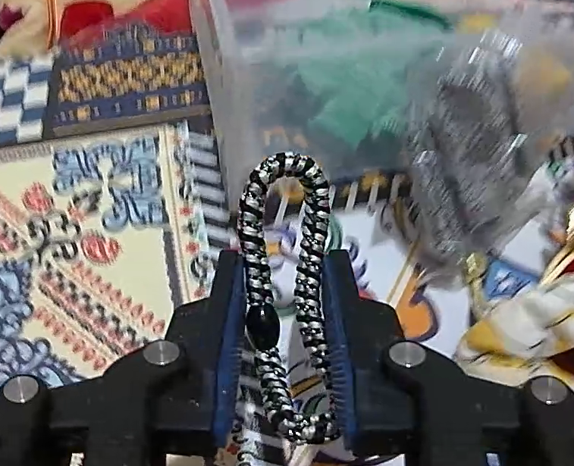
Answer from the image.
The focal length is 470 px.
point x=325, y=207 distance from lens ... 5.0 inches
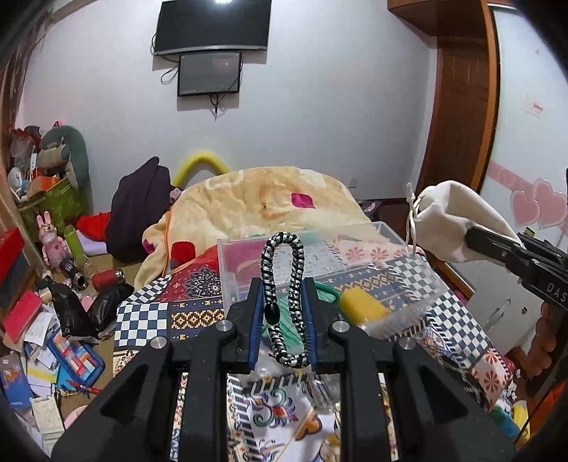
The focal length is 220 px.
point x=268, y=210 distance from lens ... 28.4 inches
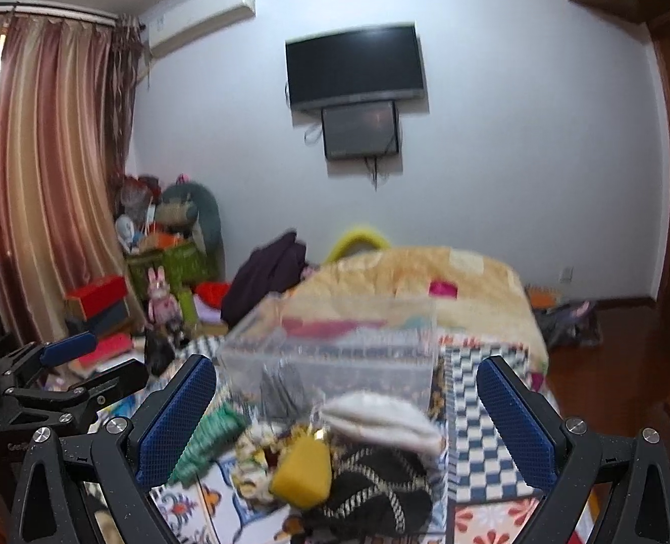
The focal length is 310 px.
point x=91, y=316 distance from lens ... 36.6 inches
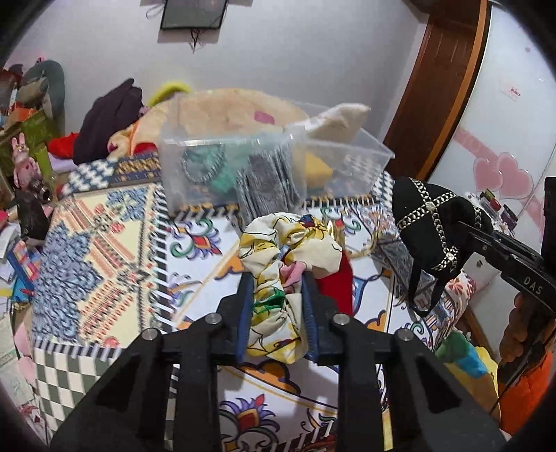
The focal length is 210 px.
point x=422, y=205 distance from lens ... 5.8 inches
